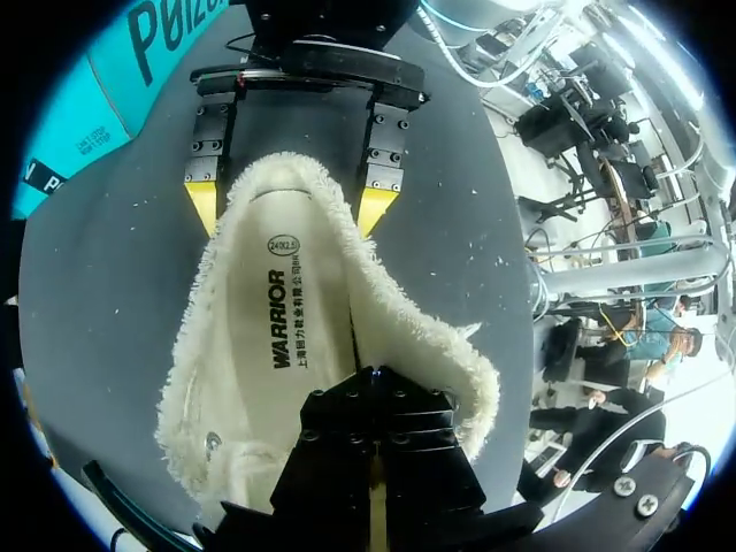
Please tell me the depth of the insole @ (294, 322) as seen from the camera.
Looks like 12.2 cm.

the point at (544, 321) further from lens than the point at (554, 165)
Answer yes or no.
no

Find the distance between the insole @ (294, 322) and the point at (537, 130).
The distance is about 222.6 cm.

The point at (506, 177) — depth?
About 24.1 cm from the camera.

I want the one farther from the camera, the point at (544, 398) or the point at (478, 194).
Probably the point at (544, 398).

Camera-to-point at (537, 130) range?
It's about 135.7 cm away.

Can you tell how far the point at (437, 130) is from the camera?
Around 20.6 cm.

